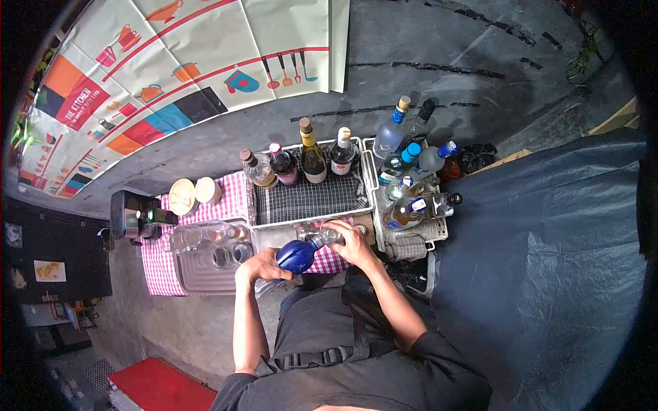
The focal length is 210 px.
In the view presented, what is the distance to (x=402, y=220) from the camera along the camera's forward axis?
1.813 feet

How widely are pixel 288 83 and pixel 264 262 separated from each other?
0.399m

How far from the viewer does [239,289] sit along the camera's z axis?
40.8 centimetres

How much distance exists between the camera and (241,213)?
775 mm

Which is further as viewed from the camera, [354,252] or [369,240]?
[369,240]

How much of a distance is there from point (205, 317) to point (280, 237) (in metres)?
1.372

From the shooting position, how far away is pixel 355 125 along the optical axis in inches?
24.92

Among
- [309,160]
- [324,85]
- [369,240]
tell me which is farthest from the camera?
[369,240]

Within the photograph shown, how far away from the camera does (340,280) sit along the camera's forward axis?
4.253 ft

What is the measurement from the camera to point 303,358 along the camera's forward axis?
25.2 cm

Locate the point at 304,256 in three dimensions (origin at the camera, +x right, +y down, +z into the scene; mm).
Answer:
(-60, 120, 493)

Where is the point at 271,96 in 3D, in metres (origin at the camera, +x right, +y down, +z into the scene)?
(-0.136, -0.254, 0.426)

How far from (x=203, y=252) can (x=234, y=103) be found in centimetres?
61.3

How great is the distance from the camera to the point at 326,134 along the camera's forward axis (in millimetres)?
650

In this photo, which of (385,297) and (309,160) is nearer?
(385,297)

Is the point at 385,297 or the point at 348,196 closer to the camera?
the point at 385,297

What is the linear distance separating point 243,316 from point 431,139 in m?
0.922

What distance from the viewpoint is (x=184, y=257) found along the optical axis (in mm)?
737

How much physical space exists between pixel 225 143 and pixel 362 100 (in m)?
0.433

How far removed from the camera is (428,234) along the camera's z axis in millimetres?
716

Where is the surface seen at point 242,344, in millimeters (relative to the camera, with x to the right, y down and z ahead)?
(-186, 294, 351)

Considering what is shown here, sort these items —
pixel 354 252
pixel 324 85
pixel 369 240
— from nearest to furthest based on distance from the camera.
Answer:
1. pixel 324 85
2. pixel 354 252
3. pixel 369 240

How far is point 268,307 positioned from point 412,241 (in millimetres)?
1179
